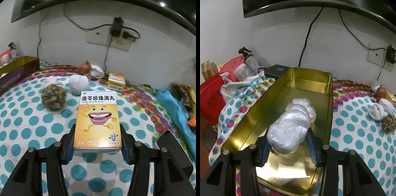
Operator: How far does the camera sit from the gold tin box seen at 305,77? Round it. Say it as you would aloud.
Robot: Thirty-four centimetres
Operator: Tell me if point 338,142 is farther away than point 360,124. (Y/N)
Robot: N
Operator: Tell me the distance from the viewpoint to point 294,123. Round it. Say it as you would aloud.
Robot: Ten centimetres
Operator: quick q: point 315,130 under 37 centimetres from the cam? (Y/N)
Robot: Y
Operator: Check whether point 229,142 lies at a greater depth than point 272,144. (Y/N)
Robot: Y
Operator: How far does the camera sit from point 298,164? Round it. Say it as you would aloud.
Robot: Fourteen centimetres
